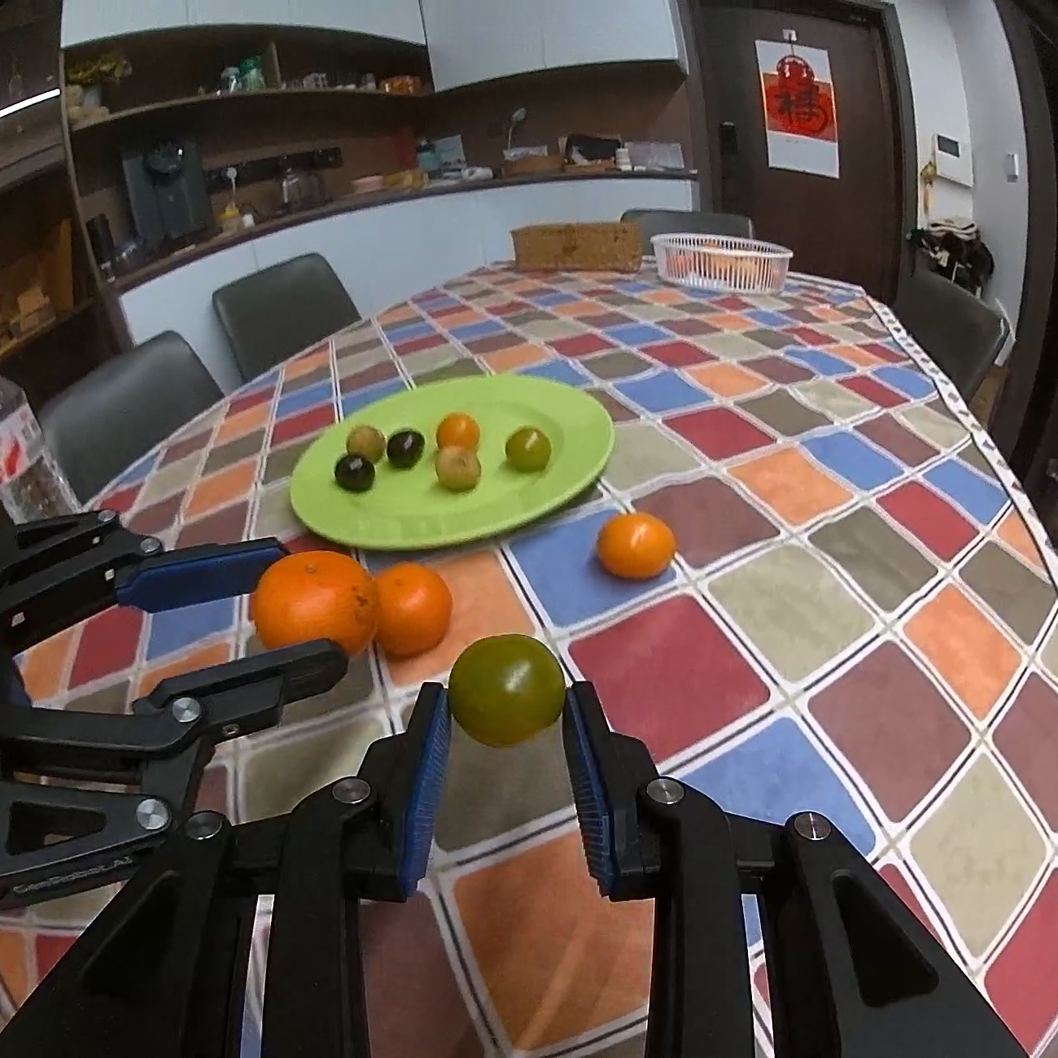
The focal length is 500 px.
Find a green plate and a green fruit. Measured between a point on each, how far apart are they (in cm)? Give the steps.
Green plate: at (406, 512), depth ≈ 29.7 cm
Green fruit: at (505, 684), depth ≈ 10.8 cm
Gap across the image ≈ 8.2 cm
Depth gap = 29.7 − 10.8 = 18.9 cm
Distance = √(gap across the image² + depth gap²) = √(8.2² + 18.9²) = 20.6 cm
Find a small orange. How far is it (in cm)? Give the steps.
Position in the image: (636, 545)
Edge pixels: (597, 543), (676, 549)
Apparent size = √((676 − 597)² + (549 − 543)²) = 79 px
Actual size ≈ 3.8 cm
Distance from the camera = focal length × actual size / apparent size = 500 × 3.8 / 79 = 24.1 cm
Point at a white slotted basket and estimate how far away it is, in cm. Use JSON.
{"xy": [709, 262], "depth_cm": 65.7}
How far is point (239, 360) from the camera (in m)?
0.962
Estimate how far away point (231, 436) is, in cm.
46.6
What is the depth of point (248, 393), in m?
0.577
